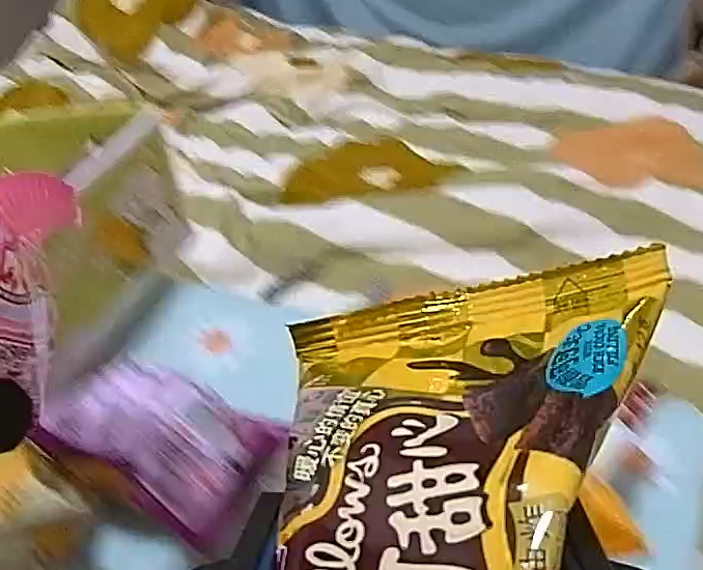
How far away from the viewer does point (x=567, y=512) sit?
1. 18.9 cm
2. 9.0 cm
3. 39.6 cm
2. 9.0 cm
I'd like the distance from the camera to point (x=611, y=178).
1. 89.0 cm
2. 53.3 cm
1. 89.0 cm
Estimate how far from the lens point (x=612, y=330) is.
1. 16.5 cm
2. 10.6 cm
2. 10.6 cm
Which lies at the greater depth: point (x=92, y=354) or point (x=331, y=101)?
1. point (x=92, y=354)
2. point (x=331, y=101)
2. point (x=331, y=101)
Is distance camera to point (x=513, y=562) smaller than 4.8 cm?
1. Yes
2. No
2. No
Please report the distance between the lens and point (x=261, y=143).
1. 70.0 cm
2. 162.9 cm
3. 106.8 cm
3. 106.8 cm
